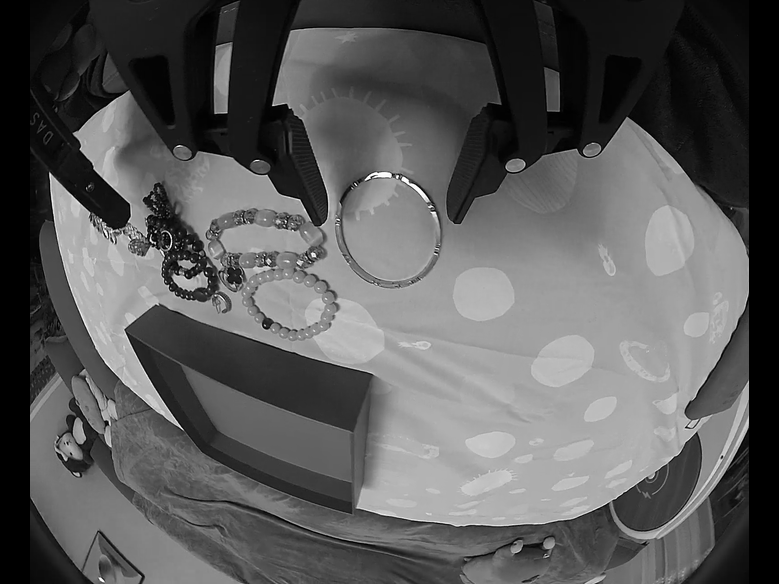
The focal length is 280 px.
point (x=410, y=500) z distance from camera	31 cm
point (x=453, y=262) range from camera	14 cm
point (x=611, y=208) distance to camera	10 cm
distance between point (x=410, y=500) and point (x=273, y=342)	30 cm
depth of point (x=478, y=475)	24 cm
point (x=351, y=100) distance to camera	11 cm
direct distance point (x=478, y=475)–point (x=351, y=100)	34 cm
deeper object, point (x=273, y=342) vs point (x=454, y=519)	Point (x=454, y=519)
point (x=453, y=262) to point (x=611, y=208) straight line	9 cm
